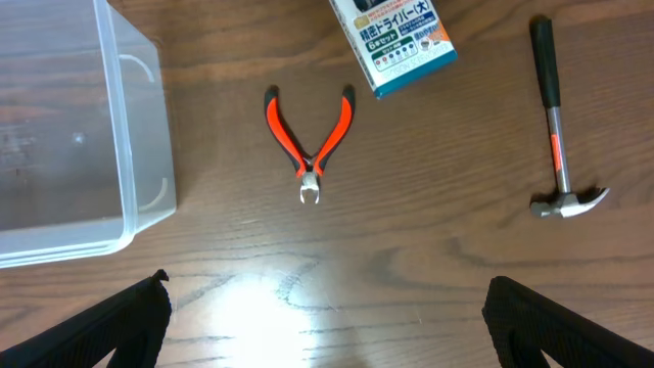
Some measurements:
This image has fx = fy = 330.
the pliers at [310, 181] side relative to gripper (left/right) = left
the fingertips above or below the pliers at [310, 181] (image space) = below
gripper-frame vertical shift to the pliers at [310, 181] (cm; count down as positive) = 5.6
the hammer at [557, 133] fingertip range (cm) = 31.2
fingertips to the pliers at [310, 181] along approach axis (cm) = 20.9
